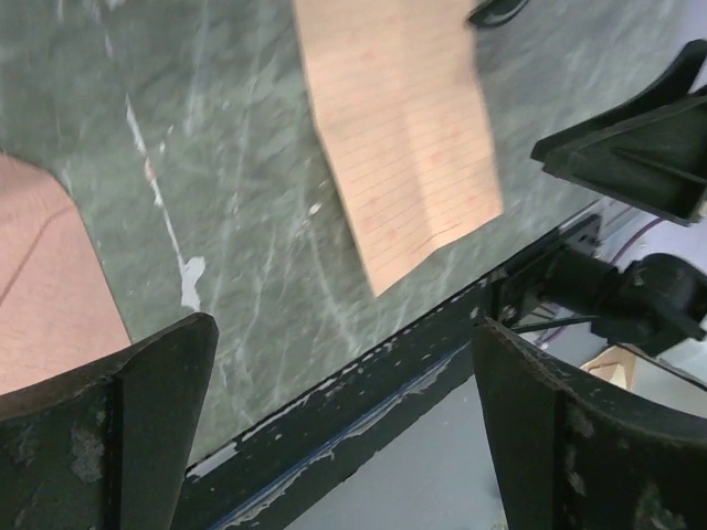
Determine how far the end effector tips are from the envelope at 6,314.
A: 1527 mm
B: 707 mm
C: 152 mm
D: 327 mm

C: 152 mm

